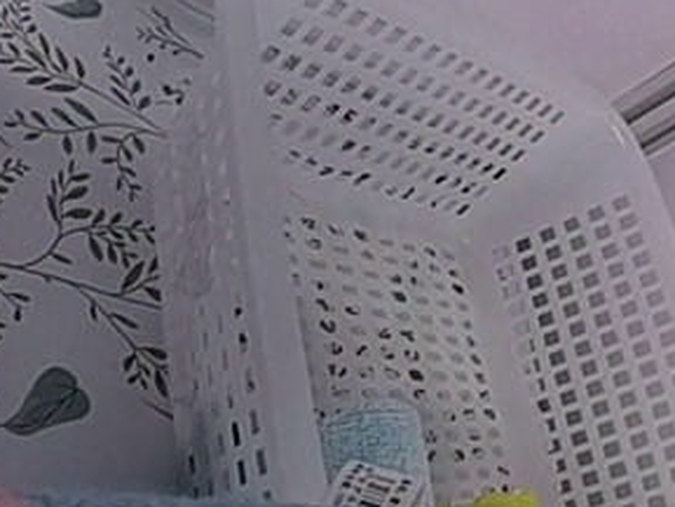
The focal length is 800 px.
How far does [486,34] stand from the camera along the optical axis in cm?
31.9

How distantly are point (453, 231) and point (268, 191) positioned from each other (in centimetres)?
23.9

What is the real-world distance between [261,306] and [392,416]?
0.272ft

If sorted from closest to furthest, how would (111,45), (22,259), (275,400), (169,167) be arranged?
1. (275,400)
2. (22,259)
3. (169,167)
4. (111,45)

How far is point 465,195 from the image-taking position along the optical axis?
0.397m

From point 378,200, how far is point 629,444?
0.167m

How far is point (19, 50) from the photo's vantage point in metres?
0.281

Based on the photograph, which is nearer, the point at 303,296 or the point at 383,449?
the point at 383,449

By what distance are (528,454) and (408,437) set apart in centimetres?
16.3

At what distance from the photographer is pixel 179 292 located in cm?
25.7

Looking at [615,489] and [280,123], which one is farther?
[615,489]

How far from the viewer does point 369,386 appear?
332 mm

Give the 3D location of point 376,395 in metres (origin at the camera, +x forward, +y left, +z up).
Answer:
(0.333, -0.016, -0.060)

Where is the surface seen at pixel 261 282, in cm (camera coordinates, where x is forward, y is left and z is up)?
(17.4, 1.7, -0.6)

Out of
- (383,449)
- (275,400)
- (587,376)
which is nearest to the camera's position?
(275,400)

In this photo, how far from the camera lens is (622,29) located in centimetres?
40.2

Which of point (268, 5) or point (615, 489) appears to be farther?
point (615, 489)

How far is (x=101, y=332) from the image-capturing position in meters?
0.261

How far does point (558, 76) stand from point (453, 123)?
5.7 centimetres

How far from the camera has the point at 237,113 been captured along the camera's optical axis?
192 mm

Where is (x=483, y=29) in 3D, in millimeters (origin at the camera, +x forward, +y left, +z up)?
(318, -61, 92)

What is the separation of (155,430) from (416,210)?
0.185 metres

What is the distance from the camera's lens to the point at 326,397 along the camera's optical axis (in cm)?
31.2
